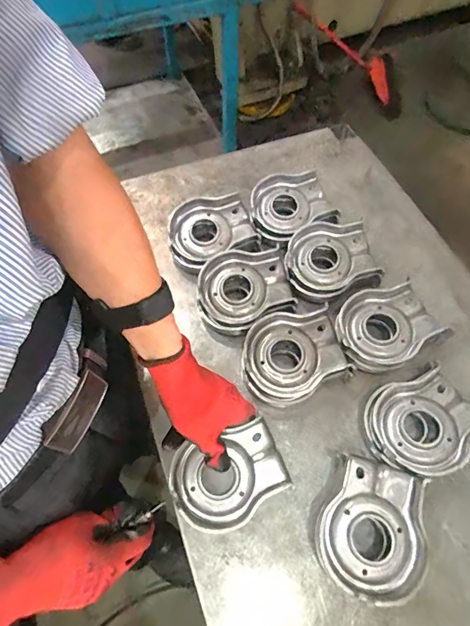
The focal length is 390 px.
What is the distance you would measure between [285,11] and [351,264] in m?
1.773

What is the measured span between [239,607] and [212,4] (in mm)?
1292

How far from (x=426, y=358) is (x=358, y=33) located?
2367mm

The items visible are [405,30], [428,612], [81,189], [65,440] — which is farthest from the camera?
[405,30]

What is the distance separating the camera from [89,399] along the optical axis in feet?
1.143

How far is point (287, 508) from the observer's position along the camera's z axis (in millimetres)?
427

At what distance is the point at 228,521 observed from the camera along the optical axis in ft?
1.356

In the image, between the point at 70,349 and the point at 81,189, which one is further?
the point at 70,349

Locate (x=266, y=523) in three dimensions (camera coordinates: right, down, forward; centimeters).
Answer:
(3.4, 23.0, 42.0)

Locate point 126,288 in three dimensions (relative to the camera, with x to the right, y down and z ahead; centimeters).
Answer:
(-8.8, -2.0, 31.2)

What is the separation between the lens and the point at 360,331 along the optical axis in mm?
501

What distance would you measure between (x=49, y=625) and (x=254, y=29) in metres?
2.267

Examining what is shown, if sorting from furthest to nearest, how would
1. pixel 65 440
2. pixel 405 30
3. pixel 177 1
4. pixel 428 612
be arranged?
pixel 405 30
pixel 177 1
pixel 428 612
pixel 65 440

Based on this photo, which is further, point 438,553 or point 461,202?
point 461,202

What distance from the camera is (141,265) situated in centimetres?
31.4

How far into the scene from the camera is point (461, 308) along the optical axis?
55.4 cm

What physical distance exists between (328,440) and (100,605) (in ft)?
2.811

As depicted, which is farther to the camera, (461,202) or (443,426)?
(461,202)

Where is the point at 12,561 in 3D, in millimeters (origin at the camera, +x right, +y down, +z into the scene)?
(-191, 213, 331)

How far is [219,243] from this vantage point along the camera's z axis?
0.569 metres

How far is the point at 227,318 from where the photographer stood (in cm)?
51.3

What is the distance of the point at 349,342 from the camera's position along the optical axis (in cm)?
49.5

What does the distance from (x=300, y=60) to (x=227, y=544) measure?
210.4 centimetres
